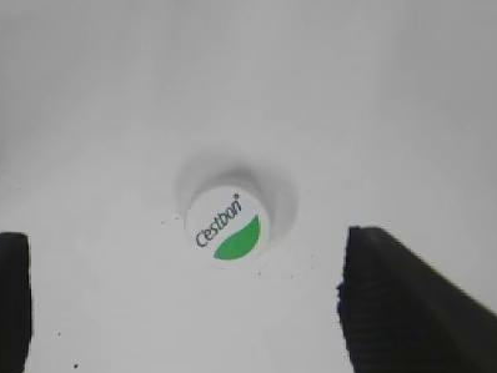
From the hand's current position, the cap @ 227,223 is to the right.
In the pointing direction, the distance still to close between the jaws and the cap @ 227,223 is 0.08 meters.
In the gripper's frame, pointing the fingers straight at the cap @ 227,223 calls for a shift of 0.01 meters right and 0.04 meters down.
